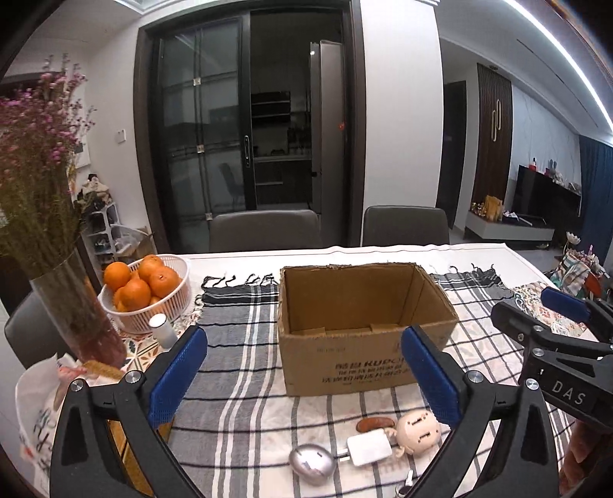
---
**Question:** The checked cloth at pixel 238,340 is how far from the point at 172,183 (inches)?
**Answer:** The segment joining the point at 172,183 and the checked cloth at pixel 238,340 has a length of 59.9 inches.

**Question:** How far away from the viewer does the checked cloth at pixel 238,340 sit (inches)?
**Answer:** From where the picture was taken, the checked cloth at pixel 238,340 is about 16.7 inches away.

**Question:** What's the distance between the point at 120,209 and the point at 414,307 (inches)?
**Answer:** Taking depth into account, the point at 120,209 and the point at 414,307 are 78.0 inches apart.

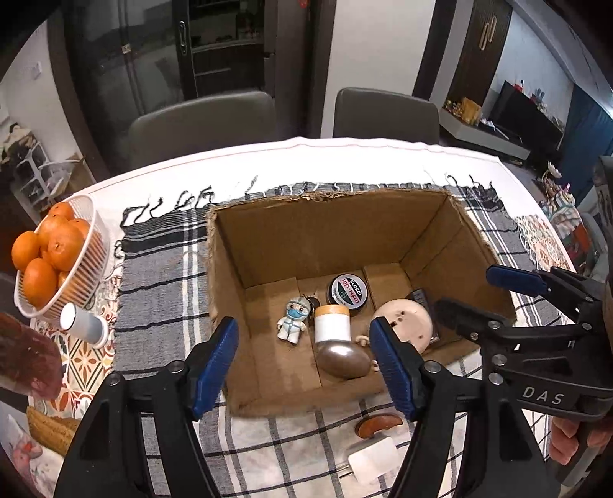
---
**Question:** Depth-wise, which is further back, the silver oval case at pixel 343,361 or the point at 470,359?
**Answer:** Between the silver oval case at pixel 343,361 and the point at 470,359, the object deeper in the scene is the point at 470,359.

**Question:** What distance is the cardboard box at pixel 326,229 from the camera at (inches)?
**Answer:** The cardboard box at pixel 326,229 appears at a camera distance of 8.6 inches.

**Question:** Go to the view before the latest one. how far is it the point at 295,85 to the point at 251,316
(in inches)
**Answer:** distance from the point at 295,85 to the point at 251,316 is roughly 133.9 inches

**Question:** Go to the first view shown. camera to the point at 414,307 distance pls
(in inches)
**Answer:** The z-distance from the camera to the point at 414,307 is 14.9 inches.

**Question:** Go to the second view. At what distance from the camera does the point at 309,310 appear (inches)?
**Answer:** From where the picture was taken, the point at 309,310 is about 10.1 inches away.

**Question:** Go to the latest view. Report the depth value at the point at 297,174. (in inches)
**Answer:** The z-distance from the camera to the point at 297,174 is 16.7 inches.

